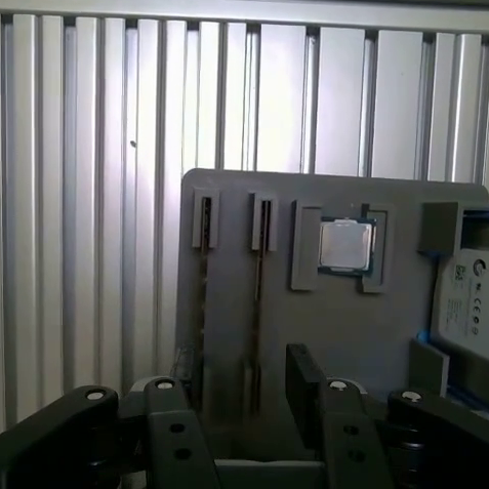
Seen from the wrist camera, is moving the square silver processor chip toward the grey parts tray at (x=249, y=225) a move to the right or to the left? left
width of the square silver processor chip more than 1 cm? yes
